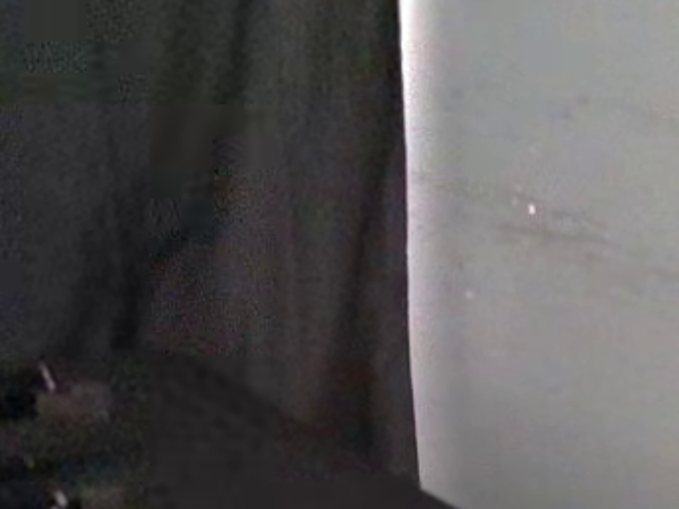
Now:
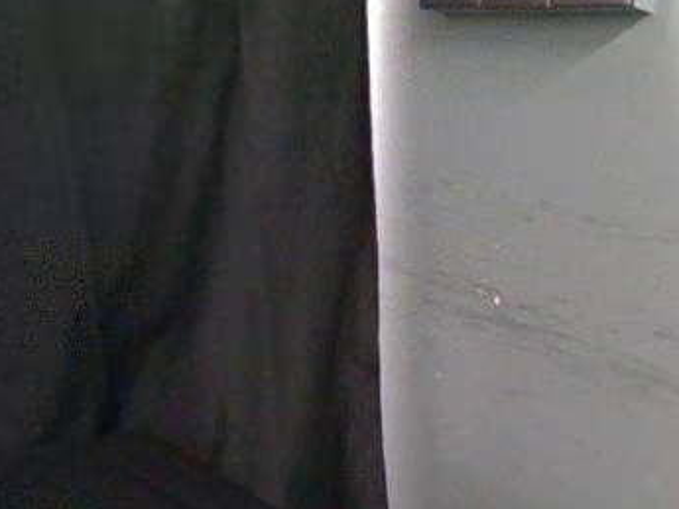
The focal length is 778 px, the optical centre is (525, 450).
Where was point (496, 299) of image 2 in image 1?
[532, 208]
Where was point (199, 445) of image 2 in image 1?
[222, 366]
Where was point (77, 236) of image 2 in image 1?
[93, 134]
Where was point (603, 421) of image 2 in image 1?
[644, 333]
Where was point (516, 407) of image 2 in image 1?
[552, 324]
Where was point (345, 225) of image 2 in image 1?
[372, 129]
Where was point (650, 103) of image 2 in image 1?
out of view
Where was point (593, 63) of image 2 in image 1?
out of view
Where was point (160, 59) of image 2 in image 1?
out of view
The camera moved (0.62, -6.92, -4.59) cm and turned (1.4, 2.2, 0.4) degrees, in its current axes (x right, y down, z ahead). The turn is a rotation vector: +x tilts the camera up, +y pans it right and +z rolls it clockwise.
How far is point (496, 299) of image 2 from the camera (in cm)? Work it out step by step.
Same point in image 1: (532, 208)
Lens distortion: small
With the camera's turn undone = (532, 208) rotated by (-1.4, -2.2, -0.4) degrees = (501, 229)
Shift in y = 229 − 299 = -70 px
Pixels from centre = 229 − 450 = -221 px
Depth = (focal length × move down − pixels from centre × move ahead) ÷ shift = (778 × (-6.92) − (-221) × (-4.59)) ÷ (-70) = (-5383.76 − 1014.39) ÷ (-70) = -6398.15 ÷ (-70) = 91.4 cm
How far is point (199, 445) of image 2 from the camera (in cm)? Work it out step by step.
Same point in image 1: (222, 366)
Lens distortion: small
With the camera's turn undone = (222, 366) rotated by (-1.4, -2.2, -0.4) degrees = (187, 386)
Shift in y = 386 − 445 = -59 px
Pixels from centre = 386 − 450 = -64 px
Depth = (focal length × move down − pixels from centre × move ahead) ÷ shift = (778 × (-6.92) − (-64) × (-4.59)) ÷ (-59) = (-5383.76 − 293.76) ÷ (-59) = -5677.52 ÷ (-59) = 96.2 cm
